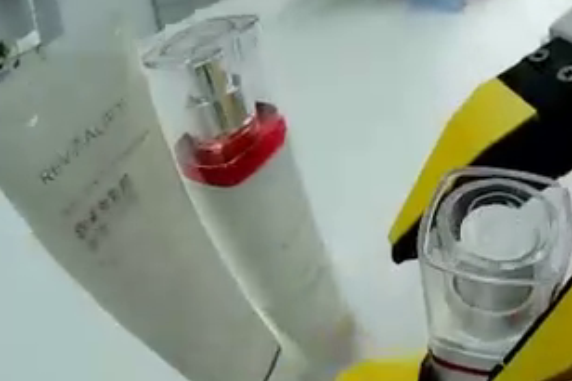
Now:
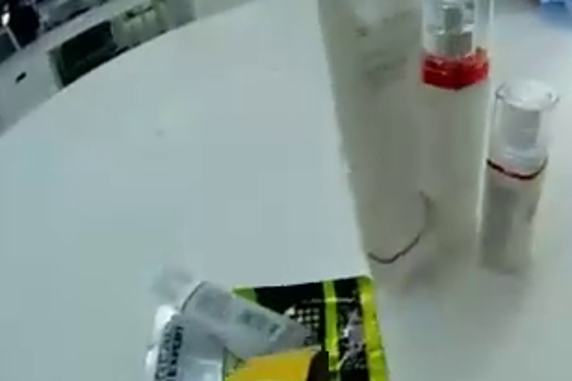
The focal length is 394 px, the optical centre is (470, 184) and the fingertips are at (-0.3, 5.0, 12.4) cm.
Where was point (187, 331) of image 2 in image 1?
out of view
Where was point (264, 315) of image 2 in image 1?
out of view
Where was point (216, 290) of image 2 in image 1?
out of view
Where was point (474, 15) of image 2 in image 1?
[237, 67]
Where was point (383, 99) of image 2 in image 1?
[110, 248]
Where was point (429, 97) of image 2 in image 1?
[211, 200]
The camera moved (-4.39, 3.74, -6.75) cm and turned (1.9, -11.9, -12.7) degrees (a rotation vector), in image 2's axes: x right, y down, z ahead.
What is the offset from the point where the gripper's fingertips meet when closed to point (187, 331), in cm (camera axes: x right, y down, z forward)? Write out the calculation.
Same point in image 1: out of view, so can't triangulate
Estimated depth: about 18.9 cm
Right of the camera: about -18.0 cm
Down from the camera: about 9.3 cm
Offset = (right, down, depth) - fingertips = (-18.0, 9.3, 18.9) - (-0.3, 5.0, 12.4) = (-17.7, 4.3, 6.5) cm
If I closed now, would that point be between the fingertips? no
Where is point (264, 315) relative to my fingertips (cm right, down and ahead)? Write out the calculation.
Same point in image 1: out of view, so can't triangulate
Estimated depth: about 17.6 cm
Right of the camera: about -10.7 cm
Down from the camera: about 6.7 cm
Offset = (right, down, depth) - fingertips = (-10.7, 6.7, 17.6) - (-0.3, 5.0, 12.4) = (-10.4, 1.7, 5.2) cm
If I closed now, would that point be between the fingertips? no
